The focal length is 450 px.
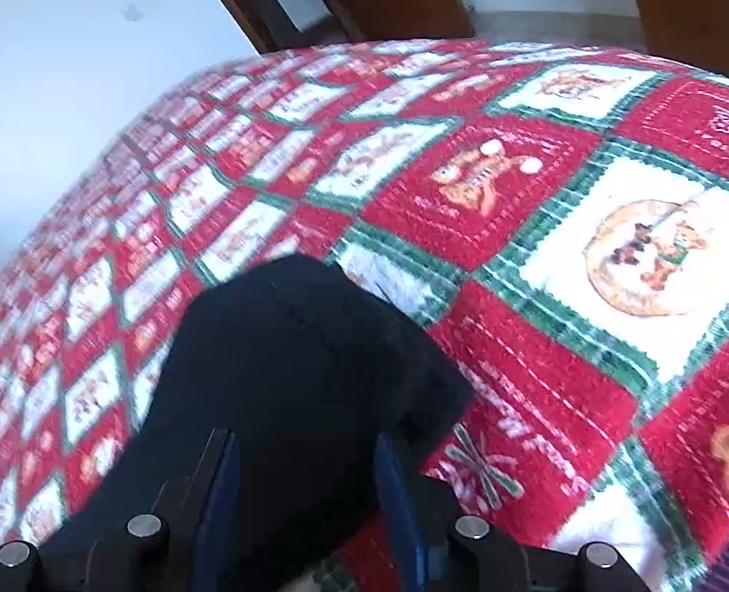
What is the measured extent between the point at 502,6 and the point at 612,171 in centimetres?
236.4

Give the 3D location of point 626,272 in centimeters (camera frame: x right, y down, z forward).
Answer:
(8.6, -0.9, 12.7)

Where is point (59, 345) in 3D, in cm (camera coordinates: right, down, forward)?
(-38.0, 5.8, 46.4)

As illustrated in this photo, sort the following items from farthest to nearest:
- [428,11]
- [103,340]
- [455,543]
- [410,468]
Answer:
[428,11]
[103,340]
[410,468]
[455,543]

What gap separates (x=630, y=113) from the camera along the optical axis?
6.78 inches

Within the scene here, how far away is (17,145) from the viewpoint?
5.571 feet

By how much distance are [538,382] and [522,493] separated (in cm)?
3.3

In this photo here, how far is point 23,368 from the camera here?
500 mm

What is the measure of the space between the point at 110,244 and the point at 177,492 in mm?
613

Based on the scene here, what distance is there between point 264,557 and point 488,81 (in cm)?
30.7

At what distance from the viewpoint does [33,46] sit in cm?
153.8

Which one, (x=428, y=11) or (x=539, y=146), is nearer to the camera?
(x=539, y=146)

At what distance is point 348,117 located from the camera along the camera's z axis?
0.397 m

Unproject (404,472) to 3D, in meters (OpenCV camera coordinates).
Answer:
(0.010, 0.038, 0.093)

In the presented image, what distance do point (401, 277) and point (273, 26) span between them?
4.265m

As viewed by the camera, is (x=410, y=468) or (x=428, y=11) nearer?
(x=410, y=468)

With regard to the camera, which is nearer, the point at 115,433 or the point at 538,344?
the point at 538,344

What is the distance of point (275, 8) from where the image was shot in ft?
11.467

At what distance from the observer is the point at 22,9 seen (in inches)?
55.23

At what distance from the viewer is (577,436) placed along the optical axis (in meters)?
0.110

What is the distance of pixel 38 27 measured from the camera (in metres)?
1.510

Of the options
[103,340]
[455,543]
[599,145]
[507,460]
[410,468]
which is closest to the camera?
[455,543]

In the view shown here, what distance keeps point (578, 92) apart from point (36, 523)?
1.604 feet
